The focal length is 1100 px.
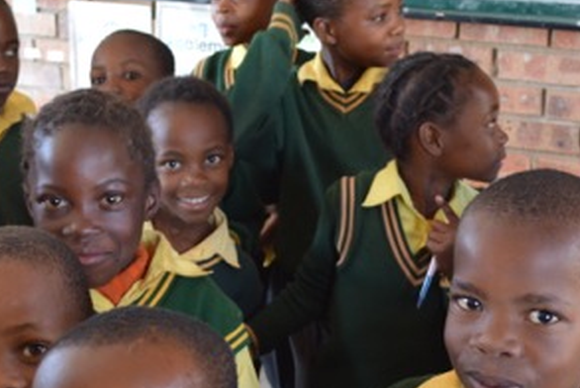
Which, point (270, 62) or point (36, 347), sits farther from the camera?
point (270, 62)

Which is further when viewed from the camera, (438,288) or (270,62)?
(270,62)

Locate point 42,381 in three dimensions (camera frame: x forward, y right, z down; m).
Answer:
(1.11, -0.25, 0.19)

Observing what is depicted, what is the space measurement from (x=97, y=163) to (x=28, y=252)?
35cm

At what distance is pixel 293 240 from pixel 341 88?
0.38 metres

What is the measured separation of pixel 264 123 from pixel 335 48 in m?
0.25

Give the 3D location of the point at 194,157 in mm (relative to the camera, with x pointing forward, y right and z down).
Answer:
(2253, -196, -75)

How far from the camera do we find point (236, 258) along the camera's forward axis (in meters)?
2.22

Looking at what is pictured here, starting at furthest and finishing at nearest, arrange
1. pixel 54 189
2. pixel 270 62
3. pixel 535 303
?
pixel 270 62 → pixel 54 189 → pixel 535 303

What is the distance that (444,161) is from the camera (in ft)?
6.85

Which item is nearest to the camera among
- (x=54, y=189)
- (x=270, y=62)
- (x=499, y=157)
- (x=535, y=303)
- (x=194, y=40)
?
(x=535, y=303)

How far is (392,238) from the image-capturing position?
205cm

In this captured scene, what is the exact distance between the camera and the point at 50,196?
1.78m

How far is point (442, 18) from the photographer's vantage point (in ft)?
11.8

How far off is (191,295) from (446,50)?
2.08m

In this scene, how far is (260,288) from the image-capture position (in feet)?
7.54

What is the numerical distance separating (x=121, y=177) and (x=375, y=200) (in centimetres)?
51

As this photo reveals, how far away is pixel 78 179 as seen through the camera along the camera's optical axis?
175cm

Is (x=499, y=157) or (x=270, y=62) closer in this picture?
(x=499, y=157)

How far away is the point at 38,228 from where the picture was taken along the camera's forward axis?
5.28 feet

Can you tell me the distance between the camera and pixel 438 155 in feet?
6.86

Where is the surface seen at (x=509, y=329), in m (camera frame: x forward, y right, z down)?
(1.31, 0.26, 0.16)

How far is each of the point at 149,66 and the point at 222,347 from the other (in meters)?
1.79
